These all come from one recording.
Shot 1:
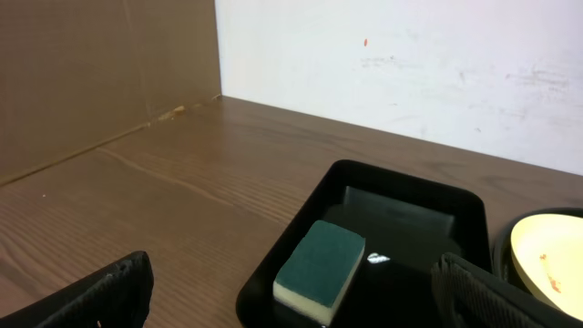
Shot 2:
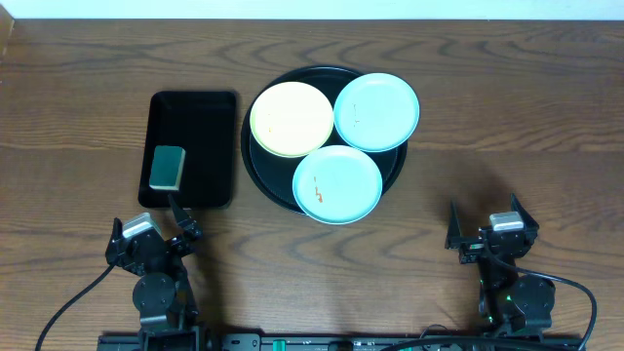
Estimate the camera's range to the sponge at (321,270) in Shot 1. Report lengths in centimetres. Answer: 26.9 cm
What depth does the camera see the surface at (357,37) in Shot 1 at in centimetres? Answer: 56.0 cm
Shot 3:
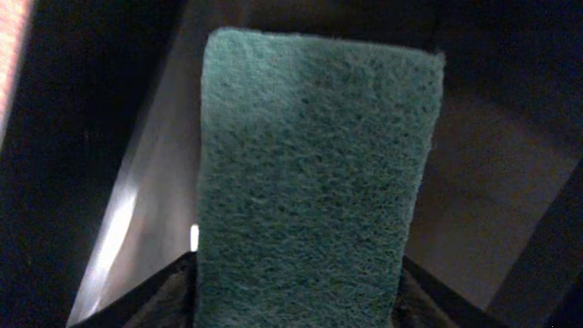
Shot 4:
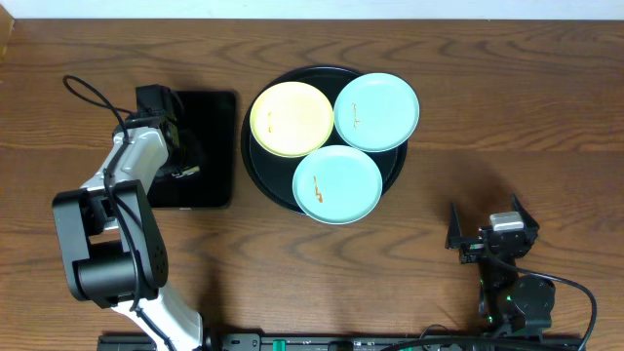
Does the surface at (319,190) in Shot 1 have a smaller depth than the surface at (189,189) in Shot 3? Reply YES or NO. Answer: NO
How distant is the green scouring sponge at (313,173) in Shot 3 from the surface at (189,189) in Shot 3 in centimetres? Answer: 5.6 cm
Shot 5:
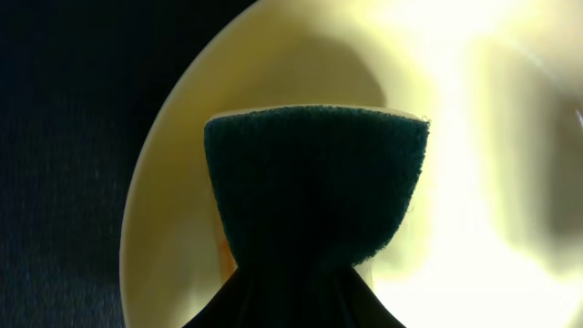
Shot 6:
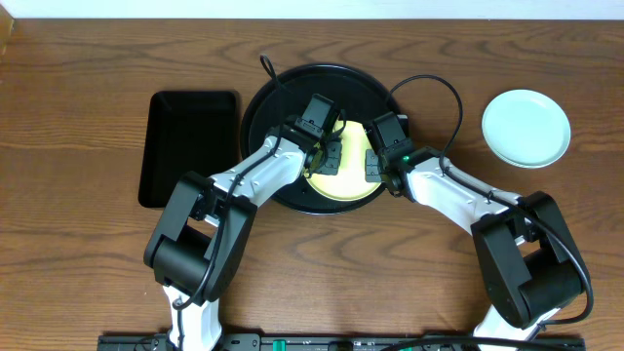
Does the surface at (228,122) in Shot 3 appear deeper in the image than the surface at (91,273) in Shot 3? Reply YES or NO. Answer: NO
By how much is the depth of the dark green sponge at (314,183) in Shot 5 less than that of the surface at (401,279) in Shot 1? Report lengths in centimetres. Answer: 21.8 cm
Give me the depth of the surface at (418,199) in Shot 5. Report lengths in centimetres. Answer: 10.6 cm
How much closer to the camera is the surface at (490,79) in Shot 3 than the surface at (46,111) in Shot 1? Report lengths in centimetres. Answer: 34.3 cm
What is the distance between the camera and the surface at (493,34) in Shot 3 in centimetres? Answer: 9.9 cm
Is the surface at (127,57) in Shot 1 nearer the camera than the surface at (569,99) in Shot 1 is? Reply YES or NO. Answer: NO
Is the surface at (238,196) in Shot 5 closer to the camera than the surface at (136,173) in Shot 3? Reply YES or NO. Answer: YES
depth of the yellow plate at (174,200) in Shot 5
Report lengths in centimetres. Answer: 9.4 cm
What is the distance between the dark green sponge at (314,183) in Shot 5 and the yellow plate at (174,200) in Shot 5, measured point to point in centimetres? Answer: 4.6 cm
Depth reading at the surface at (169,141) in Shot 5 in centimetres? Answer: 9.0 cm
